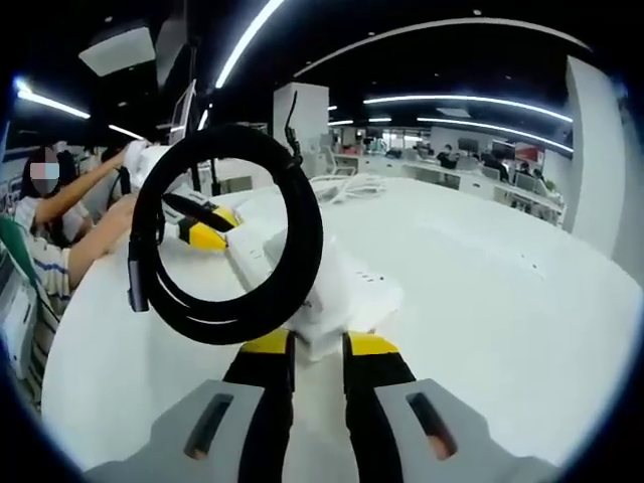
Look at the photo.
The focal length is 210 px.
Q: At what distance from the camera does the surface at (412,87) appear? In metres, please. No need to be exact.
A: 3.55 m
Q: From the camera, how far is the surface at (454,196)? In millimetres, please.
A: 634 mm
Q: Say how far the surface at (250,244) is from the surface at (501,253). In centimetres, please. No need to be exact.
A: 38 cm
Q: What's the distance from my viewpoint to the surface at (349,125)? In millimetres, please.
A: 5153 mm
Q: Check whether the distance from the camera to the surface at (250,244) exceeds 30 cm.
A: no
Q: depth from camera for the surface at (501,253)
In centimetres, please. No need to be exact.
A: 26 cm
